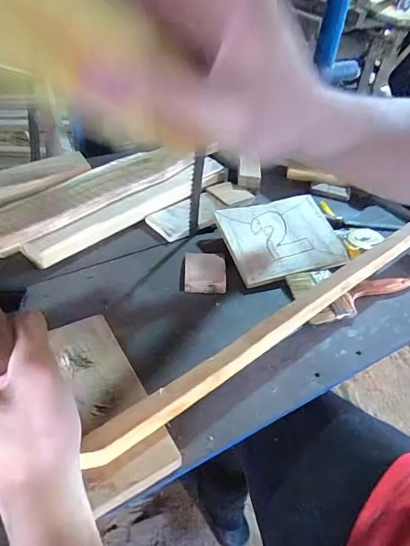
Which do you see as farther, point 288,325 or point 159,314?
point 159,314

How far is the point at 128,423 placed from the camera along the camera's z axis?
36.2 cm

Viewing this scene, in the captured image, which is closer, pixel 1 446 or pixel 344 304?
pixel 1 446

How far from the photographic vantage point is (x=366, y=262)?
0.537 metres

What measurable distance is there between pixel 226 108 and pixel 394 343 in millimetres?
457

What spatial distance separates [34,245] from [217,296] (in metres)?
0.263

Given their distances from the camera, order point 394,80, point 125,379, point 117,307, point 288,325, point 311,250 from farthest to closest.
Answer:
point 394,80 > point 311,250 > point 117,307 > point 288,325 > point 125,379

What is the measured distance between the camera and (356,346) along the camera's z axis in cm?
49.9

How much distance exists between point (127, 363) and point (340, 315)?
11.31 inches

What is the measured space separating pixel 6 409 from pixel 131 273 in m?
0.360

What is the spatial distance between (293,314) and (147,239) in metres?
0.276

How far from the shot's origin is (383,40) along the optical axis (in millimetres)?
1844

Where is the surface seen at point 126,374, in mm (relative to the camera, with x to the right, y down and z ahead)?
(-86, 111, 425)

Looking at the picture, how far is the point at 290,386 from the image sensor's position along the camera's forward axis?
45.2cm

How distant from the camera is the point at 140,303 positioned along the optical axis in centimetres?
52.7

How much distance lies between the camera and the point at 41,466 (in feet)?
0.683

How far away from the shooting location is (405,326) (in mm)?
528

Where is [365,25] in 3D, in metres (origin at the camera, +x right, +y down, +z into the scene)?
(0.690, -1.066, 1.672)

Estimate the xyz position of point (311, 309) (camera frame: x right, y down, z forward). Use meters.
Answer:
(0.133, 0.045, 0.484)

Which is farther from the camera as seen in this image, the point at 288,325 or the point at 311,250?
the point at 311,250

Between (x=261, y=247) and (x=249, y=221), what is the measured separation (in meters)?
0.052

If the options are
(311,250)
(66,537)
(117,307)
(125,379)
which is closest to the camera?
(66,537)

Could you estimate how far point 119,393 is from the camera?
40.9 cm
